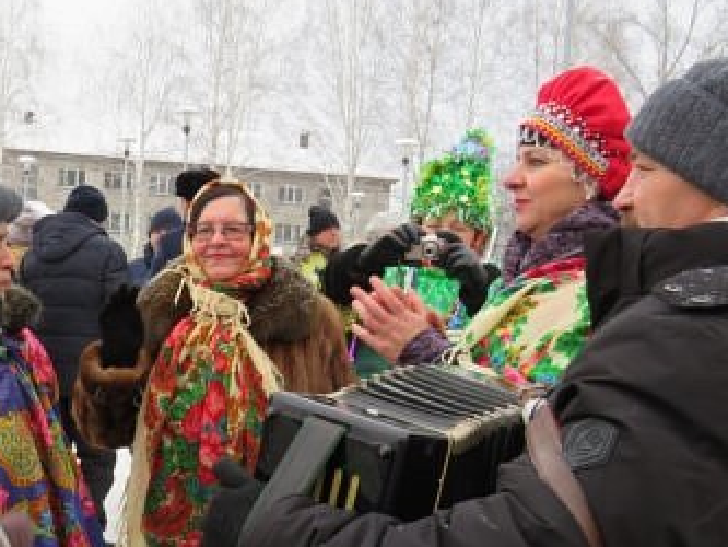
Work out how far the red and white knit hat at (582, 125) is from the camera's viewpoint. Around 2.04 m
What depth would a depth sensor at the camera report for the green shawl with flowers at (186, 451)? Around 2.42 m
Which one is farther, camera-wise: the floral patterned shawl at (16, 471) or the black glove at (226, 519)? The floral patterned shawl
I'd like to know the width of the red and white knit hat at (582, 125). Around 0.21 m
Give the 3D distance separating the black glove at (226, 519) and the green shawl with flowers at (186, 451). Around 1.03 m
